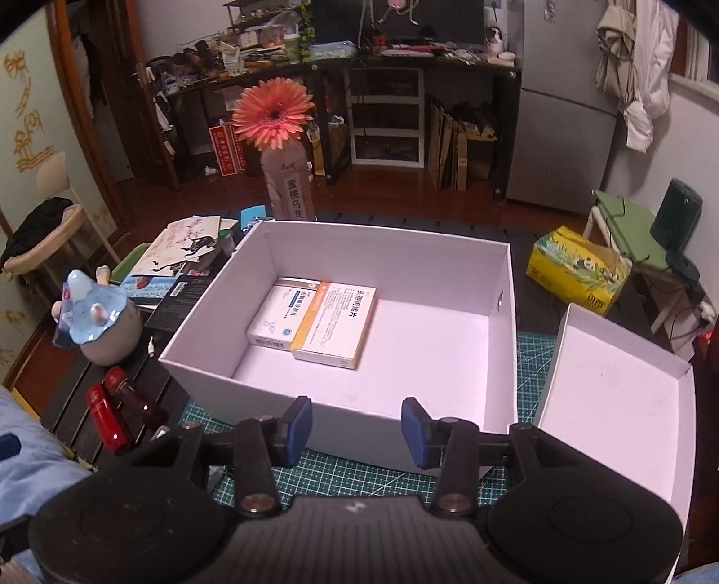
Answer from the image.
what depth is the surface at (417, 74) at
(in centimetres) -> Approximately 142.2 centimetres
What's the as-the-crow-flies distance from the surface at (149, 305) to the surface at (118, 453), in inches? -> Approximately 9.2 inches
